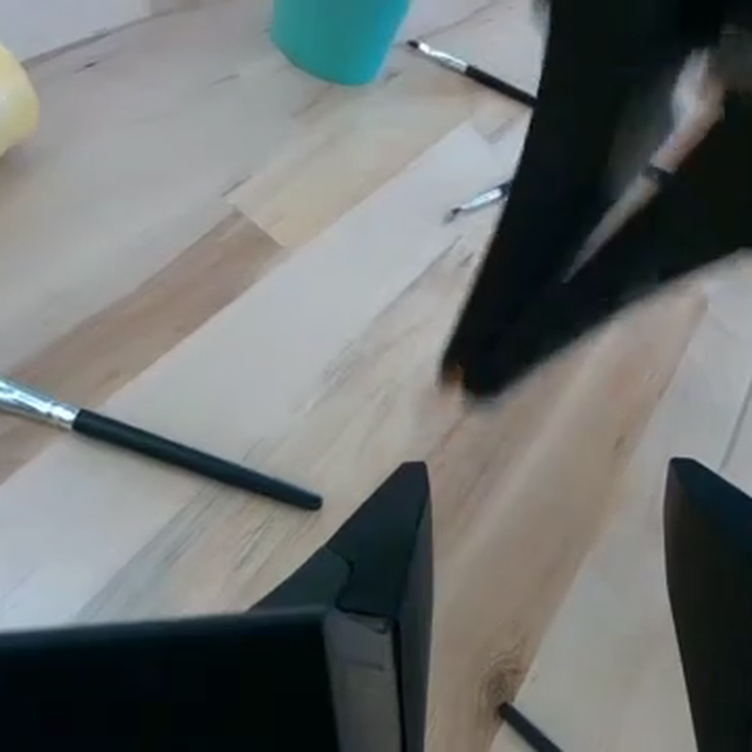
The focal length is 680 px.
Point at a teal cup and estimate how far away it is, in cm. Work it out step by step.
Location: (333, 34)
Opposite edges: (276, 42), (391, 42)
Apparent size = 391 - 276 = 115 px
Physical size ≈ 5.8 cm
Distance = focal length × physical size / apparent size = 680 × 5.8 / 115 = 34.3 cm
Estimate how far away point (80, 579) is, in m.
0.200
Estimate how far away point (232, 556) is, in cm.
22.2
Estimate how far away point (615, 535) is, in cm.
29.4
